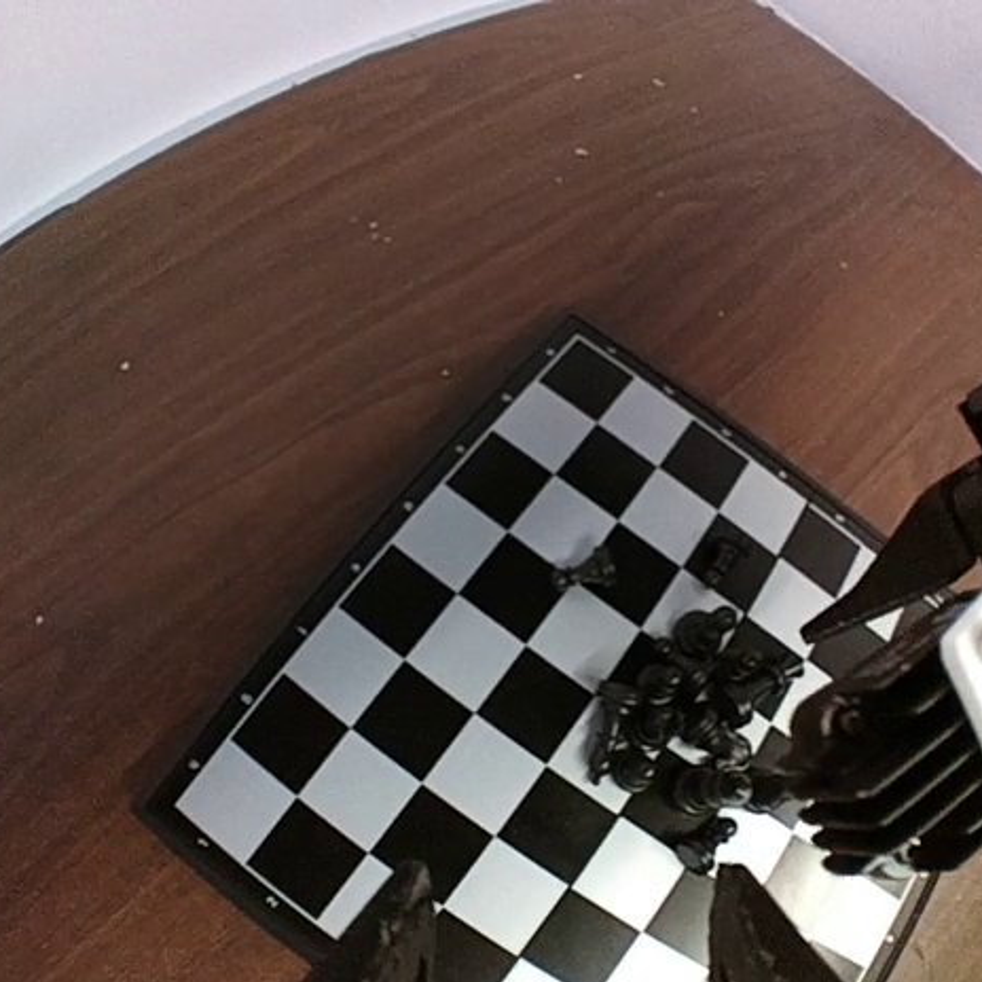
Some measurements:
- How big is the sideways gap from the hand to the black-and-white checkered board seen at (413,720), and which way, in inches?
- Left: 2.2 inches
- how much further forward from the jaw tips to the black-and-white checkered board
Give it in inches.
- 5.1 inches
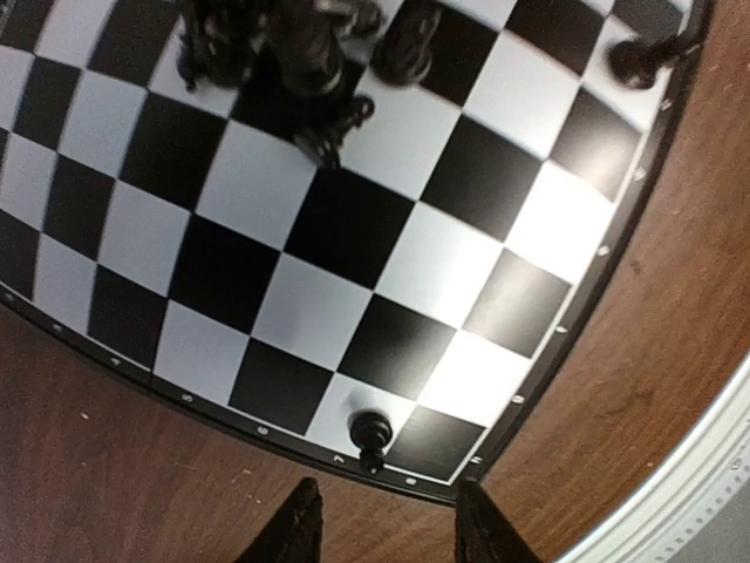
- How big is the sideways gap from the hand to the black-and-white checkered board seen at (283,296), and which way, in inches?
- Left: 1.4 inches
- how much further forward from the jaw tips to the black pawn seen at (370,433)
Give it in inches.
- 1.5 inches
